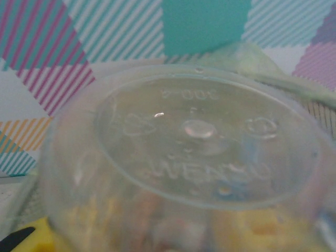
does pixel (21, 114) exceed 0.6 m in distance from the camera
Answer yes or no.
No.

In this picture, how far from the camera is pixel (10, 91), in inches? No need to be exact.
10 in.

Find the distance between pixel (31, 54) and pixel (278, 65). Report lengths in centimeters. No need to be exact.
29 cm.

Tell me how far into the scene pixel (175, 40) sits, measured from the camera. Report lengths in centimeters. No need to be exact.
22 cm.

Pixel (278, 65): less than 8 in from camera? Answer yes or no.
No.

